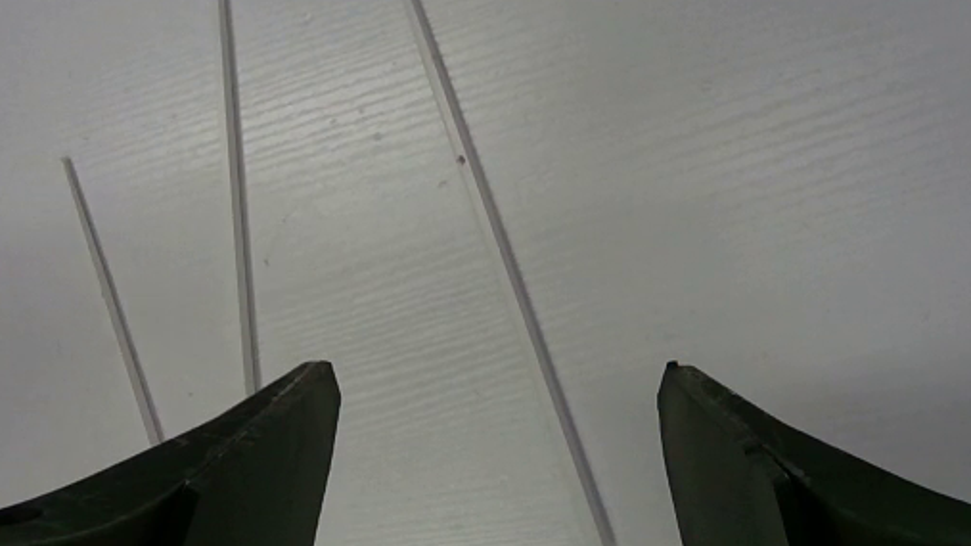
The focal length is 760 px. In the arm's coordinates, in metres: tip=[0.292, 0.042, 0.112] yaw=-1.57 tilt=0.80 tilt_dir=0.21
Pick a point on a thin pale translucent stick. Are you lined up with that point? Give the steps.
Thin pale translucent stick: pixel (596, 525)
Where the gripper would land if it went straight down: (567, 310)
Error right in the picture ~ 0.011 m
Error up in the picture ~ -0.075 m
Picture right, in the arm's axes = (cos(yaw), sin(yaw)) = (cos(-1.57), sin(-1.57)) = (0.001, -1.000)
Picture up, in the arm's axes = (-sin(yaw), cos(yaw)) = (1.000, 0.001)
Move = error right * picture right + error up * picture up = 0.011 * (0.001, -1.000) + (-0.075) * (1.000, 0.001) = (-0.075, -0.011) m
Goal = tip + move = (0.292, 0.042) + (-0.075, -0.011) = (0.217, 0.031) m
Length of the move = sqrt((-0.075)**2 + (-0.011)**2) = 0.076 m
Lined up (within 0.02 m)? 0.076 >= 0.02, so no
